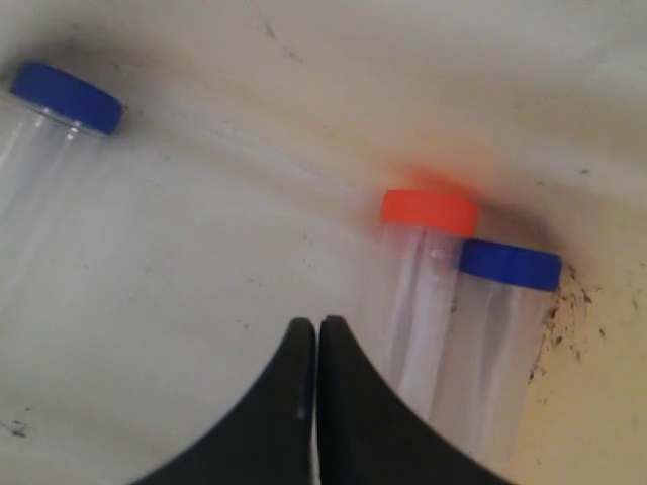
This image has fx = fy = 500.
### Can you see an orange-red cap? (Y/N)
Y.

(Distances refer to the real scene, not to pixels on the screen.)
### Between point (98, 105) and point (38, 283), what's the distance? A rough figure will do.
7cm.

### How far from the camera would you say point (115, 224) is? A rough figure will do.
18cm.

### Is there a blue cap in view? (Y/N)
Y.

